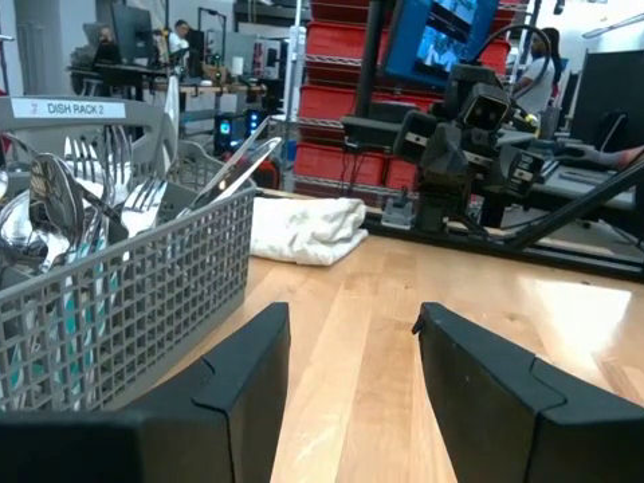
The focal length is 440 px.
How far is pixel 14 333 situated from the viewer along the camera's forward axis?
0.21 metres

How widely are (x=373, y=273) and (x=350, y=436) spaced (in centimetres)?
31.9

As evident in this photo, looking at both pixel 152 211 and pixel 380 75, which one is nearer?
pixel 152 211

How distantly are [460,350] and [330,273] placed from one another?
526 mm

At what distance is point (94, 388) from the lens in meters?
0.27

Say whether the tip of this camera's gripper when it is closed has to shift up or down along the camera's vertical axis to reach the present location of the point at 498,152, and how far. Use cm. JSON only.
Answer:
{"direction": "up", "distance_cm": 13.5}

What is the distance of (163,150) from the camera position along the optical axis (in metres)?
0.43

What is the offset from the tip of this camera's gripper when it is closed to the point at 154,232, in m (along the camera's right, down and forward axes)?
(-0.125, -0.026, 0.190)

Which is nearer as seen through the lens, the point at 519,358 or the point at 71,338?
the point at 519,358

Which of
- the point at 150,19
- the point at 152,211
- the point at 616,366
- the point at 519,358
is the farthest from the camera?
the point at 150,19

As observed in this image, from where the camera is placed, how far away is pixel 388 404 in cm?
36.7

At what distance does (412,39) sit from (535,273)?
3.072 feet

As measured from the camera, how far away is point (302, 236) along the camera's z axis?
64.3 cm

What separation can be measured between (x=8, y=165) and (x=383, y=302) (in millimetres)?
403

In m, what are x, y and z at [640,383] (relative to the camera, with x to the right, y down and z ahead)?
(0.327, 0.145, 0.441)

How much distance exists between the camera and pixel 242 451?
0.06m

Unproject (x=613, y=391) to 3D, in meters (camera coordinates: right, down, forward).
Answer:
(0.288, 0.148, 0.424)

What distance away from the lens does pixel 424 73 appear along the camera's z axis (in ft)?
4.80

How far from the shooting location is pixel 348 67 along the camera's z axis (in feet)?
8.81

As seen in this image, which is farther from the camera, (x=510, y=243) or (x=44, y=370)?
(x=510, y=243)

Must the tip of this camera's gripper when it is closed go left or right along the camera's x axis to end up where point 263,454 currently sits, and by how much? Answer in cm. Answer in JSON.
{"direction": "left", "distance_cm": 2.0}

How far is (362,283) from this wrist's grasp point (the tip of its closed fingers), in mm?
480

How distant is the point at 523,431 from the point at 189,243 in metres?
0.32

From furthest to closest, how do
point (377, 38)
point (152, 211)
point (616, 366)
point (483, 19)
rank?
point (483, 19) > point (377, 38) > point (616, 366) > point (152, 211)

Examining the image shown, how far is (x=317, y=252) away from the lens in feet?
2.04

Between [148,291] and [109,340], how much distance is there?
0.142ft

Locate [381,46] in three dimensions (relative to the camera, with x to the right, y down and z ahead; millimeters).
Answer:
(183, -599, 1334)
